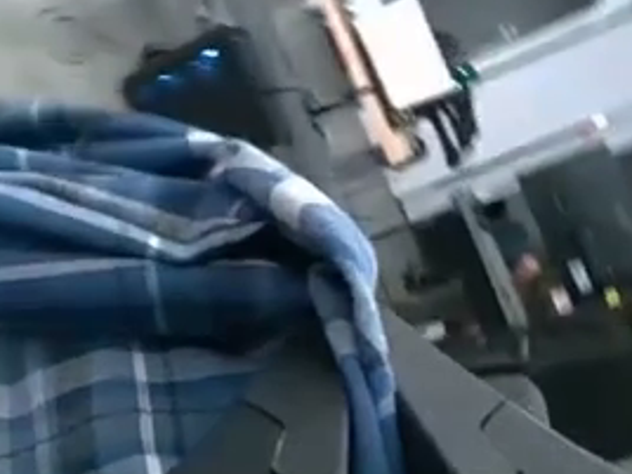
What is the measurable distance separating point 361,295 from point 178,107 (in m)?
2.626

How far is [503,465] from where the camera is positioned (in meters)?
0.063

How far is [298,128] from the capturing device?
8.922 ft

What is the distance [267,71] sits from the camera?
267.0cm

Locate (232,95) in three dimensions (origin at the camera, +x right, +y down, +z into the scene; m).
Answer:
(-0.287, -0.483, 2.576)

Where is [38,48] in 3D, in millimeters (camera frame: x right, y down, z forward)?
(-866, -590, 2313)

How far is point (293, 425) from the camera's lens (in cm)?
6.8

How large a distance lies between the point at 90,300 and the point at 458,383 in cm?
7.0

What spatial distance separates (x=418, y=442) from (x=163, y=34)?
3.202m

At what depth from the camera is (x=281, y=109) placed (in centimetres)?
266.2

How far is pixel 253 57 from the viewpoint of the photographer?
260.8cm

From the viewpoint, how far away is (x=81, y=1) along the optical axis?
263.3cm

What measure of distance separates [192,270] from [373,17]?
256.5 centimetres

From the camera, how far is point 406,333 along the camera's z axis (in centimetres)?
9.4

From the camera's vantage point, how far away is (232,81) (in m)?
2.561

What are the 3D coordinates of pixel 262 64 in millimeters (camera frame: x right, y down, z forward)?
(-189, -604, 2656)
